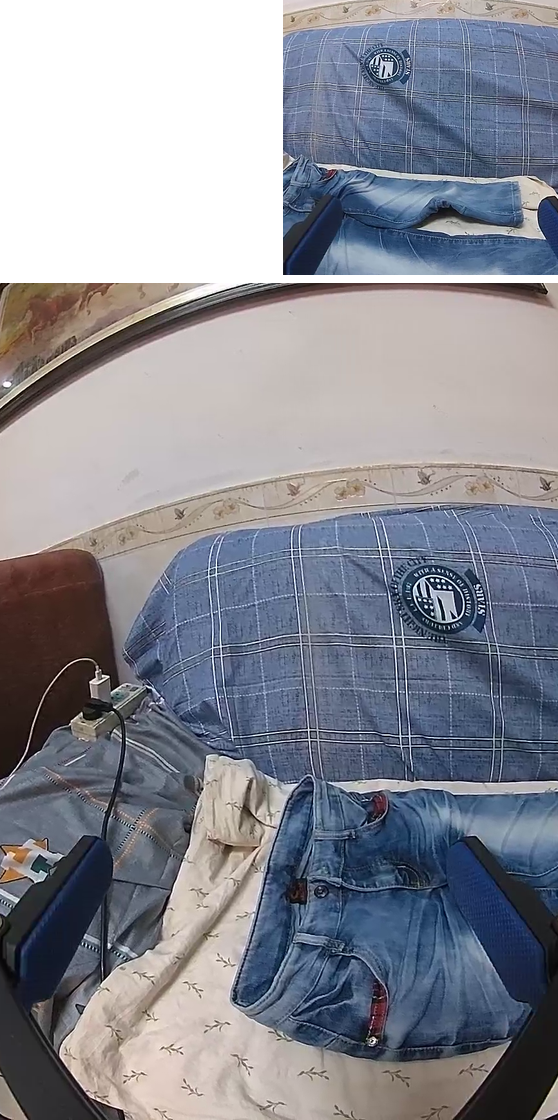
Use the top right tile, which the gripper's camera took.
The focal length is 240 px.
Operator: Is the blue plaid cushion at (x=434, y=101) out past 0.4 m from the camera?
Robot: Yes
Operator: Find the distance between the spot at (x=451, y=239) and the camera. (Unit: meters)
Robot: 0.377
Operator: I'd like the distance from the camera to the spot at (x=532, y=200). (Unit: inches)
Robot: 18.3
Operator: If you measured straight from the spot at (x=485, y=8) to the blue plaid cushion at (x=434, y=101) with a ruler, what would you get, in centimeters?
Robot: 50.7
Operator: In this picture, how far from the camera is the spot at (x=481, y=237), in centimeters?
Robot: 36.7
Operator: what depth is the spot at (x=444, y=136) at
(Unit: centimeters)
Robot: 61.9
